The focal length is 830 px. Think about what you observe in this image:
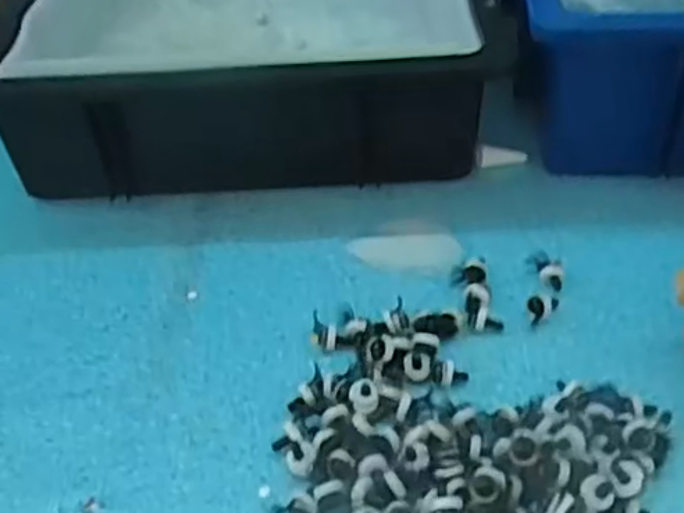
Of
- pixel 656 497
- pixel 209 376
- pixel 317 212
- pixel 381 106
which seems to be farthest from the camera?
pixel 317 212

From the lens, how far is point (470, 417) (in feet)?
1.21

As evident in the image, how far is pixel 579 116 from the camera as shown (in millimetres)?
480

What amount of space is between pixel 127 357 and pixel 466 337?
0.554 ft

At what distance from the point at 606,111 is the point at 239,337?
0.803 feet

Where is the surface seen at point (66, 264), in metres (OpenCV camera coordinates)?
(-0.156, 0.004, 0.470)

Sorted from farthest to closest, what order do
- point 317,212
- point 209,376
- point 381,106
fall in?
point 317,212 > point 381,106 > point 209,376

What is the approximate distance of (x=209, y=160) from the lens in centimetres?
48.6

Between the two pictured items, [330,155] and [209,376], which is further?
[330,155]

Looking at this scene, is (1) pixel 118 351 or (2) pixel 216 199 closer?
(1) pixel 118 351

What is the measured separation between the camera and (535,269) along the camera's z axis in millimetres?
441

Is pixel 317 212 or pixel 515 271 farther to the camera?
pixel 317 212

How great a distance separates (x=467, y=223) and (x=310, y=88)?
0.393ft

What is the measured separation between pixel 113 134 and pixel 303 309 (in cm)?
15.0

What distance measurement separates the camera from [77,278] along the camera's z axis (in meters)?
0.46

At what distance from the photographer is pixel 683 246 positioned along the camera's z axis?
17.77 inches

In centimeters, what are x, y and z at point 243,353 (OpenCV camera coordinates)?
(-4.8, 4.8, 41.2)

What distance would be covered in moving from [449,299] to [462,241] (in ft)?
0.16

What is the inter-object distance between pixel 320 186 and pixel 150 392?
0.555 feet

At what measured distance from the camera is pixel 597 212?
480 mm

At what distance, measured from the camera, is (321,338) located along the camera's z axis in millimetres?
412

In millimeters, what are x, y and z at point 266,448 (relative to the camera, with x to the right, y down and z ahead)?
(-34, 85, 373)

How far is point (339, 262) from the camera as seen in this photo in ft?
1.51
